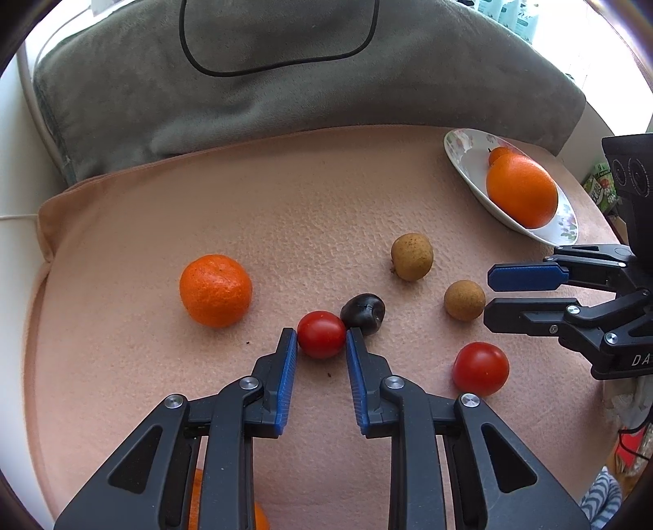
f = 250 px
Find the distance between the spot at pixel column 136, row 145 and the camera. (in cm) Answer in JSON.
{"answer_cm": 18.1}
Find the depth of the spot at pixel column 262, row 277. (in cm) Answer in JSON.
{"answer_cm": 15.2}
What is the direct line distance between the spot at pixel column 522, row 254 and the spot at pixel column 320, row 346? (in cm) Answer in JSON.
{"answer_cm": 19.3}
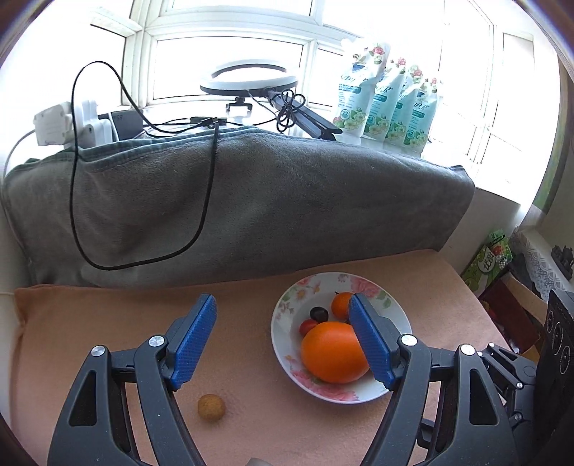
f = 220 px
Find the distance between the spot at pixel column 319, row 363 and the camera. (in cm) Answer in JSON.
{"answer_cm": 18.2}
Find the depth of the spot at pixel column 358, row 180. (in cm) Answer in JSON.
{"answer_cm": 24.2}
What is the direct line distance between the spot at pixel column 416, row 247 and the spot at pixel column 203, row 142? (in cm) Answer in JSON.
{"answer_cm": 42.0}
